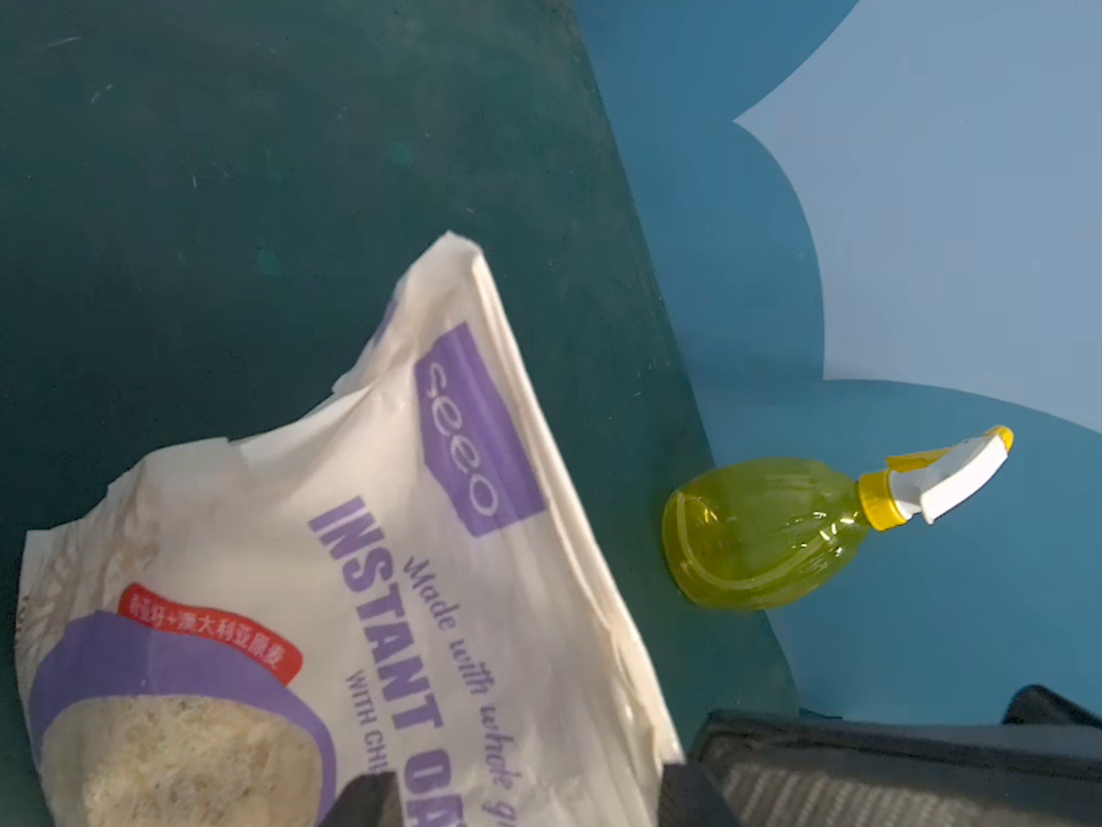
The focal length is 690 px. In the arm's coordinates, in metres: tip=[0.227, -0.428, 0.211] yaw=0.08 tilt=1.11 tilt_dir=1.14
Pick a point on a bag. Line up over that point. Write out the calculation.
Bag: at (328, 601)
Spot straight below the gripper: (306, 756)
Error right in the picture ≈ -0.005 m (measured parallel to the ground, though from here the point appears right of the landing spot)
Error up in the picture ≈ 0.025 m
Picture right, in the arm's axes = (cos(yaw), sin(yaw)) = (cos(0.08), sin(0.08)) = (0.997, 0.080)
Picture up, in the arm's axes = (-sin(yaw), cos(yaw)) = (-0.080, 0.997)
Move = error right × picture right + error up × picture up = -0.005 × (0.997, 0.080) + 0.025 × (-0.080, 0.997) = (-0.007, 0.025) m
New position = tip + move = (0.227, -0.428) + (-0.007, 0.025) = (0.220, -0.403) m
Distance to move = √((-0.007)² + 0.025²) = 0.026 m
Lined up already (within 0.02 m)? 0.026 ≥ 0.02, so no
